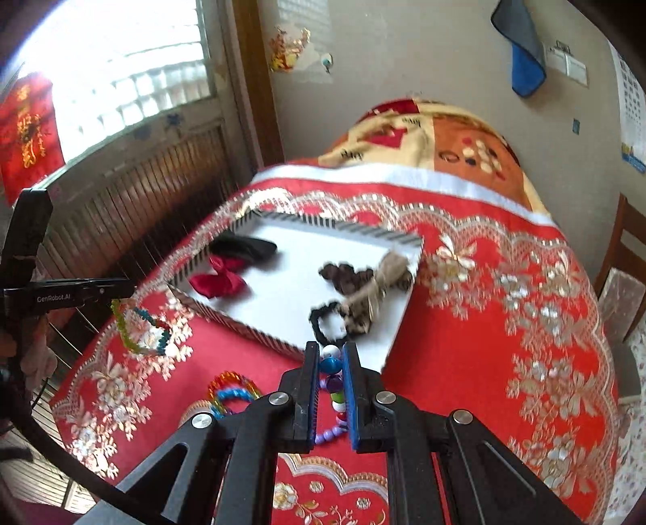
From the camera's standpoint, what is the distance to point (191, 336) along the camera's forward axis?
300 millimetres

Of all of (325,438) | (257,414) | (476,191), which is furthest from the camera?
(476,191)

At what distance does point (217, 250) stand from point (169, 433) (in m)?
0.287

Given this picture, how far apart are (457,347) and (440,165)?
37.9 cm

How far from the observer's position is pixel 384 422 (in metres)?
0.068

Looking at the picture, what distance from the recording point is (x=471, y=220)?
14.77 inches

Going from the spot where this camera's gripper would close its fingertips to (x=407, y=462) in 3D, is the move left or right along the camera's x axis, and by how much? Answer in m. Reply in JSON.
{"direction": "right", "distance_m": 0.018}

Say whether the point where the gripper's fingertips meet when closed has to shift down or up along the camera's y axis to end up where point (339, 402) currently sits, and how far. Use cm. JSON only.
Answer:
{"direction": "down", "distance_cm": 2.9}

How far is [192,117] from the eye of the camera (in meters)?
0.491

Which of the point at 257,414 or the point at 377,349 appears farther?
the point at 377,349

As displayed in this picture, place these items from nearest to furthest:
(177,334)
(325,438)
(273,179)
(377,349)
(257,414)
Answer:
1. (257,414)
2. (325,438)
3. (377,349)
4. (177,334)
5. (273,179)

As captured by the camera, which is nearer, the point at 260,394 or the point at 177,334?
the point at 260,394

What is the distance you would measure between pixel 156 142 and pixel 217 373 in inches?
22.14

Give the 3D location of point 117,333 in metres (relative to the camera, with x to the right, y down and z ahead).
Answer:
(-0.360, 0.081, 0.314)

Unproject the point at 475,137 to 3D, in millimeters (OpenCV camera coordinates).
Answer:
(385, -383, 470)

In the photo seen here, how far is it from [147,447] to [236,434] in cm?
26.3

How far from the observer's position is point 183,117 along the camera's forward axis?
1.527 feet

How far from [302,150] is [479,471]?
0.958 m

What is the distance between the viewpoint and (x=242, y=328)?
271 millimetres

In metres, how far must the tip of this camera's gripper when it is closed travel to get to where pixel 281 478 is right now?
0.150

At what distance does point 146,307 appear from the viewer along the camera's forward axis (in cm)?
34.9

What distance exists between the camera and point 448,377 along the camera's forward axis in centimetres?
22.7

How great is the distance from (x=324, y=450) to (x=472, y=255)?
1.149 feet

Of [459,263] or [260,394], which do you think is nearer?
[260,394]

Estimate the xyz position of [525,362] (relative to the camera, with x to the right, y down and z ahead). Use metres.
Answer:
(0.241, 0.090, 0.217)

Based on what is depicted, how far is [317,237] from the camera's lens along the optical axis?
0.418 metres

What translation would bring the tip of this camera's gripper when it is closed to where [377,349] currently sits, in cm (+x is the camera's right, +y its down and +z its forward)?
(5.6, 3.2, 13.1)
